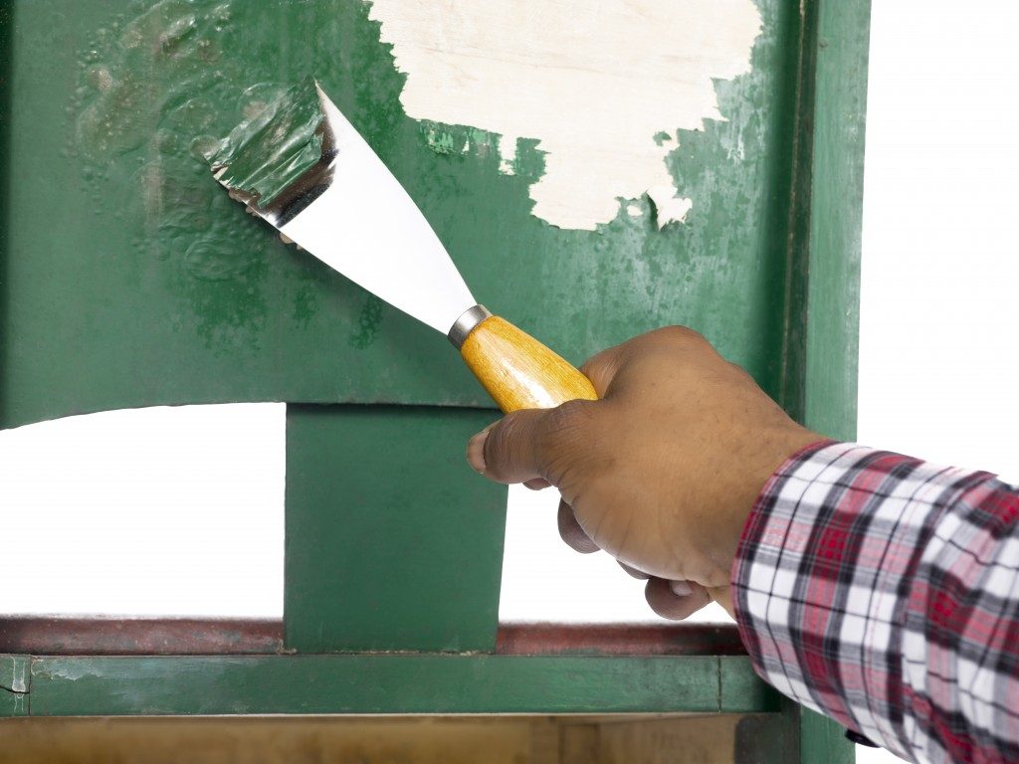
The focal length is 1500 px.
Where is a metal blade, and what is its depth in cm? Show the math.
Pixel: (379, 234)
Edges: (320, 89), (449, 329)
Size in pixels = sqrt((449 - 320)^2 + (329 - 89)^2) = 272 px
True size: about 10.2 cm
Depth = focal length * true size / size in pixels = 1500 * 10.2 / 272 = 56.2 cm
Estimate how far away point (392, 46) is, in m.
0.602
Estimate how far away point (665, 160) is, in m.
0.635
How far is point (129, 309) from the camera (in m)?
0.586
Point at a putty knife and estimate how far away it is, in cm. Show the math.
Pixel: (378, 239)
Edges: (244, 122), (558, 404)
Size in pixels = sqrt((558 - 244)^2 + (404 - 122)^2) = 422 px
True size: about 15.9 cm
Depth = focal length * true size / size in pixels = 1500 * 15.9 / 422 = 56.5 cm
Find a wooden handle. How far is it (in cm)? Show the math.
Pixel: (520, 368)
Edges: (465, 339), (596, 399)
Size in pixels = sqrt((596 - 465)^2 + (399 - 339)^2) = 144 px
True size: about 5.1 cm
Depth = focal length * true size / size in pixels = 1500 * 5.1 / 144 = 53.1 cm
